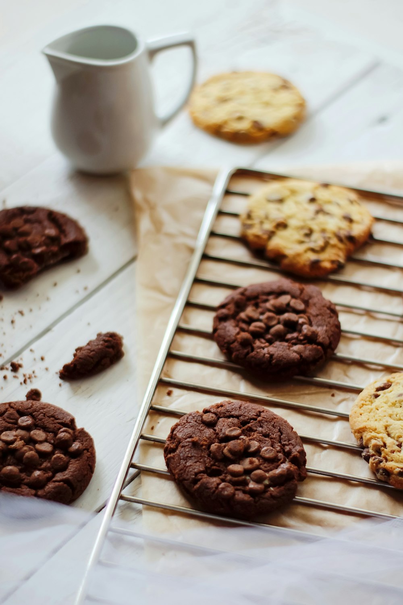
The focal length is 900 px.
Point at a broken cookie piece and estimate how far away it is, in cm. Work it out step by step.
Pixel: (94, 357)
Opposite edges: (60, 377), (123, 339)
Apparent size = √((123 − 60)² + (377 − 339)²) = 74 px
Actual size ≈ 4.1 cm
Depth = focal length × actual size / apparent size = 900 × 4.1 / 74 = 49.9 cm
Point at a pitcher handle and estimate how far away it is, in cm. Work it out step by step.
Pixel: (172, 44)
Opposite edges: (173, 36), (177, 113)
Apparent size = √((177 − 173)² + (113 − 36)²) = 77 px
Actual size ≈ 5.0 cm
Depth = focal length × actual size / apparent size = 900 × 5.0 / 77 = 58.4 cm
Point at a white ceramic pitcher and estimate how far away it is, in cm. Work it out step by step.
Pixel: (107, 95)
Opposite edges: (94, 172), (119, 28)
Apparent size = √((119 − 94)² + (172 − 28)²) = 146 px
Actual size ≈ 9.2 cm
Depth = focal length × actual size / apparent size = 900 × 9.2 / 146 = 56.7 cm
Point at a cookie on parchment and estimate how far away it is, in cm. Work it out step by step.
Pixel: (236, 459)
Opposite edges: (165, 446), (305, 472)
Apparent size = √((305 − 165)² + (472 − 446)²) = 142 px
Actual size ≈ 7.2 cm
Depth = focal length × actual size / apparent size = 900 × 7.2 / 142 = 45.6 cm
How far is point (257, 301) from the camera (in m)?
0.526
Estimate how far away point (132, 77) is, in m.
0.559
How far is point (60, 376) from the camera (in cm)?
50.5
